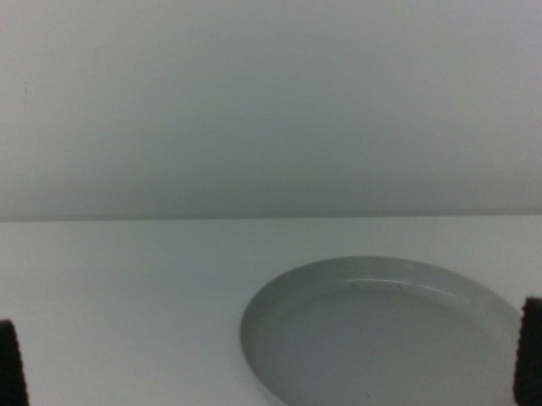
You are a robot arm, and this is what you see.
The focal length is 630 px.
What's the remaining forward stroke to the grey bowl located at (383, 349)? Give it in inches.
~10.9 in

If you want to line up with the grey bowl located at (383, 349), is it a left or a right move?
right

